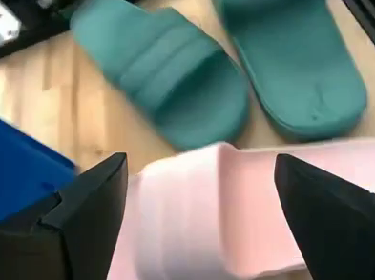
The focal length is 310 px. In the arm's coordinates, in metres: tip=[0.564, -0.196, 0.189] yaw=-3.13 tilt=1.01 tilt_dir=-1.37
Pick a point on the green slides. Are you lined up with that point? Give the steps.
Green slides: pixel (158, 71)
Spot straight below the gripper: (244, 245)
Gap right in the image ≈ -0.058 m
Gap up in the image ≈ 0.152 m
Image right, in the arm's axes = (cos(yaw), sin(yaw)) = (cos(-3.13), sin(-3.13)) = (-1.000, -0.012)
Image up, in the arm's axes = (-sin(yaw), cos(yaw)) = (0.012, -1.000)
Move = gap right * image right + gap up * image up = -0.058 * (-1.000, -0.012) + 0.152 * (0.012, -1.000) = (0.060, -0.151) m
New position = tip + move = (0.564, -0.196) + (0.060, -0.151) = (0.624, -0.347) m
Distance to move = sqrt(0.060^2 + (-0.151)^2) = 0.162 m
Lined up (within 0.02 m)? 0.162 >= 0.02, so no
